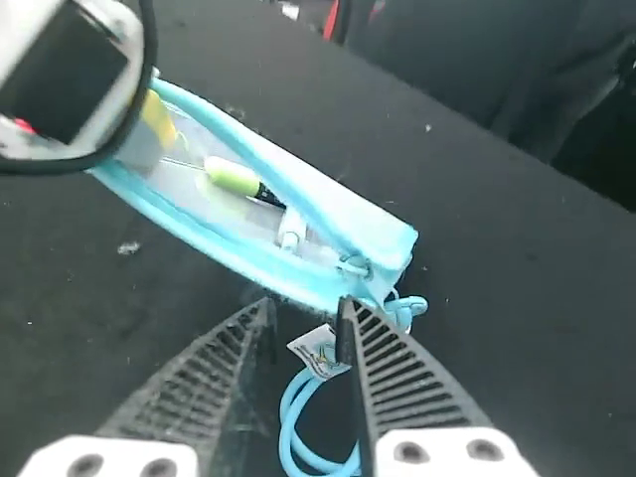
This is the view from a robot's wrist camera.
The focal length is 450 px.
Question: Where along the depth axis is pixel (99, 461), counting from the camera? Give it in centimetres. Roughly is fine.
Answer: 7 centimetres

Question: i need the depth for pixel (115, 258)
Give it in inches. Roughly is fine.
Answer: 11 inches

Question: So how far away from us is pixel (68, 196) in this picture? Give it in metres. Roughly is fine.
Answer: 0.30 metres

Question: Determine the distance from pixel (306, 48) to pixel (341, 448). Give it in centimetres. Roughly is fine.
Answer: 40 centimetres

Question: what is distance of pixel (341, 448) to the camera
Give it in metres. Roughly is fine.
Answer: 0.23 metres

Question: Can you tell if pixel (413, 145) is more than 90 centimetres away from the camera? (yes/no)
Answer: no

